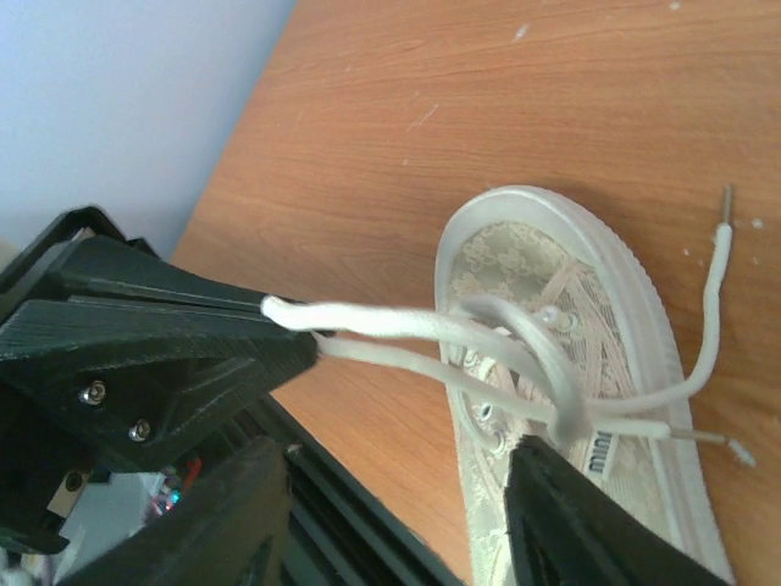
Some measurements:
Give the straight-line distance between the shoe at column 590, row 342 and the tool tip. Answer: 4.6 in
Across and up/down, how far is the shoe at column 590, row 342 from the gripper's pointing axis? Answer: 2.9 in to the right / 1.0 in down
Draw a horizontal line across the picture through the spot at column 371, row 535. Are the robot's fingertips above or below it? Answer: above
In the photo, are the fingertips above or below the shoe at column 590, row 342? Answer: below
